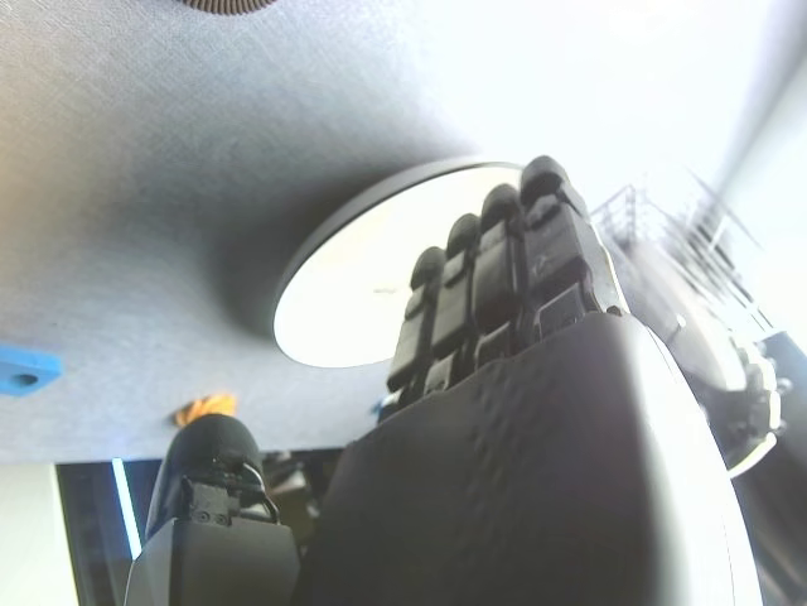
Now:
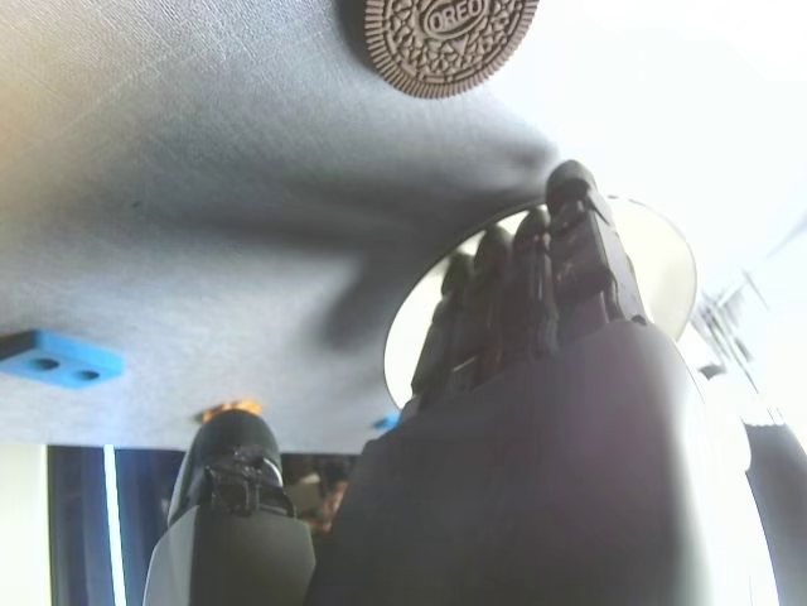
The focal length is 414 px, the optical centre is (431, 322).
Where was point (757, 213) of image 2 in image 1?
[700, 116]
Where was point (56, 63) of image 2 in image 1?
out of view
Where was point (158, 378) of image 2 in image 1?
[108, 378]
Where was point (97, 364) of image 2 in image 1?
[30, 366]
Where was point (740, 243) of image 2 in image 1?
[696, 153]
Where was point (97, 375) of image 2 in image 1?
[35, 379]
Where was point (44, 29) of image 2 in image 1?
out of view
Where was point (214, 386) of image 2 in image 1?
[175, 383]
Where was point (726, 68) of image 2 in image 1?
out of view
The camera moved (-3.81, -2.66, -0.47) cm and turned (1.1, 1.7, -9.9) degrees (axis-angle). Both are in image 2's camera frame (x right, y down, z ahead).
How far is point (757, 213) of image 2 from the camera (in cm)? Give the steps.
In image 1: (700, 116)
Lens distortion: small
Corrected for the turn = (700, 116) rotated by (-1.1, -1.7, 9.9) degrees = (710, 176)
Disparity in x = 710 - 757 = -47 px
Pixels from centre = 710 - 431 = 279 px
Depth = (focal length * move right - pixels from centre * move ahead) / disparity = (414 * (-3.81) - 279 * (-0.47)) / (-47) = (-1577.34 - (-131.13)) / (-47) = -1446.21 / (-47) = 30.8 cm
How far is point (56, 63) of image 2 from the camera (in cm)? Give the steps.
In image 1: out of view, so can't triangulate
Depth ~ 8.2 cm
